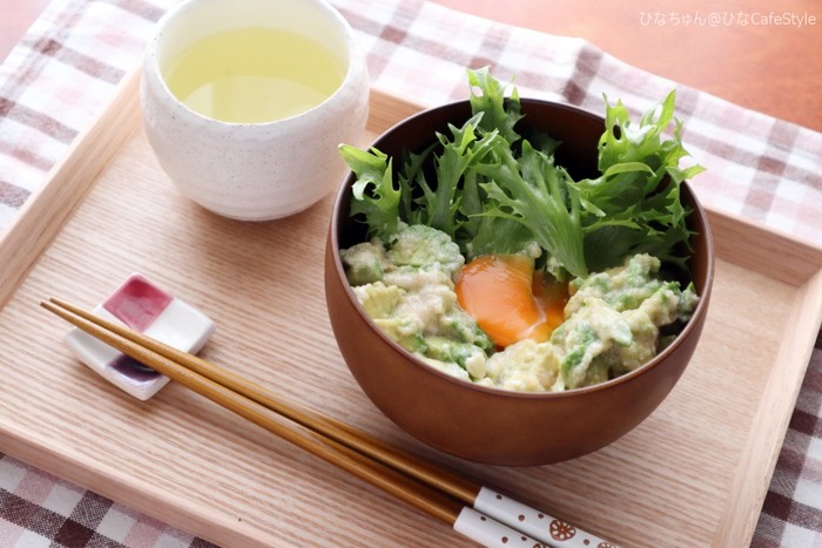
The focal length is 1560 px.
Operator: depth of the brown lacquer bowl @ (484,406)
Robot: I'd estimate 49.8 cm.
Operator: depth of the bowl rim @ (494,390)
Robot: I'd estimate 49.3 cm.
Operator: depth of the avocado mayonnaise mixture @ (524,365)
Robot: I'd estimate 51.4 cm.
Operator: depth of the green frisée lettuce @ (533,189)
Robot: I'd estimate 54.7 cm.
